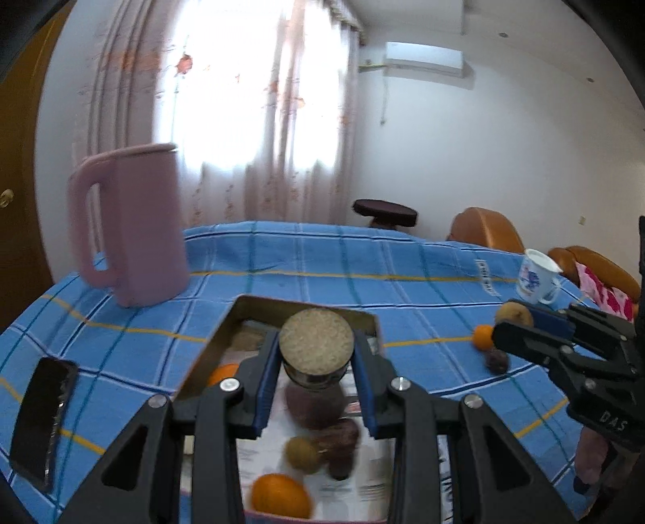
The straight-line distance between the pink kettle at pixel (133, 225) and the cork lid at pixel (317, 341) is 27.8 cm.
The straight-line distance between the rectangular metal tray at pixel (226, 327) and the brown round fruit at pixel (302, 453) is 14.0 cm.
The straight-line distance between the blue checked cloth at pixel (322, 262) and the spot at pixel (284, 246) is 7.1 cm.
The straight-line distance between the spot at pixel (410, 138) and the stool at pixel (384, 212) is 95.6 cm.
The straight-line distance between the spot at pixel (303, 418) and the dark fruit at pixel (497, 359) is 23.2 cm.
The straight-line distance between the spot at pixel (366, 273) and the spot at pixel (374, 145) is 238.8 cm.
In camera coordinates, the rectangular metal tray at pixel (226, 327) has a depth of 22.6 cm.
